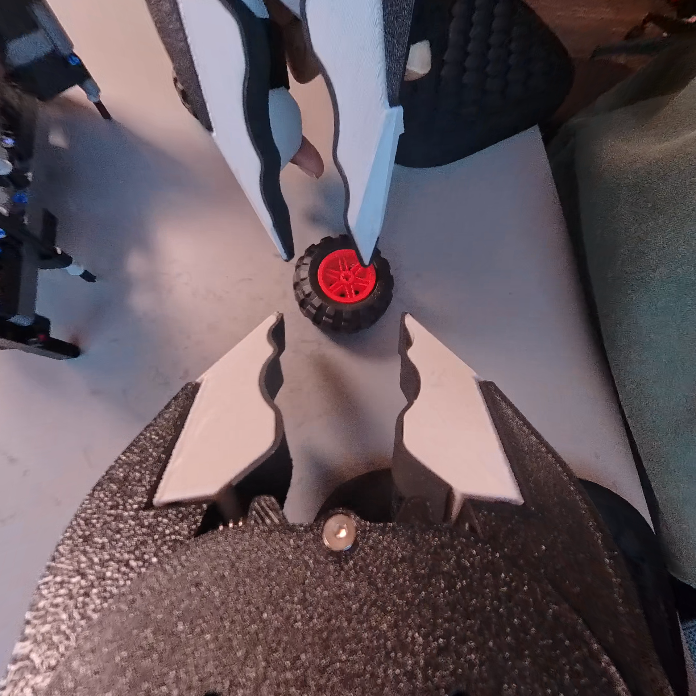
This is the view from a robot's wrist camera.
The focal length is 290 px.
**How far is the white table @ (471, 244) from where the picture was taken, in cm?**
19.9 centimetres

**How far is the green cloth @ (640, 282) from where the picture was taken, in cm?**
14.8 centimetres

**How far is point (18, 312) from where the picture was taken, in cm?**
12.2 centimetres

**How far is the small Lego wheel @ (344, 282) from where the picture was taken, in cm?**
15.6 centimetres

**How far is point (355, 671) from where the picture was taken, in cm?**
3.8 centimetres

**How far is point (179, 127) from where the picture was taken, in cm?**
19.7 centimetres

